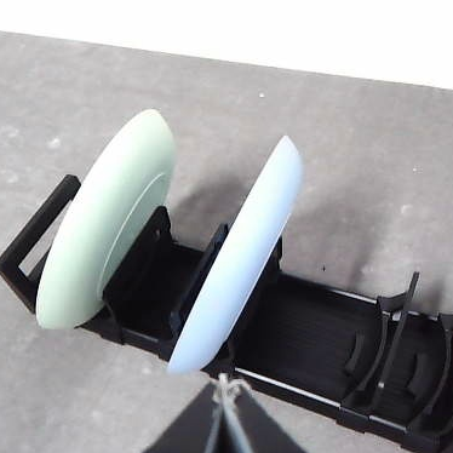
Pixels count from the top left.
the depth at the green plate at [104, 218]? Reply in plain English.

The camera sees the green plate at [104, 218] at a depth of 37.3 cm.

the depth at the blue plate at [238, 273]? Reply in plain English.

The camera sees the blue plate at [238, 273] at a depth of 31.5 cm.

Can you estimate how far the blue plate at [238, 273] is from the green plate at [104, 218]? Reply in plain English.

The real-world distance between the green plate at [104, 218] and the blue plate at [238, 273] is approximately 11.4 cm.

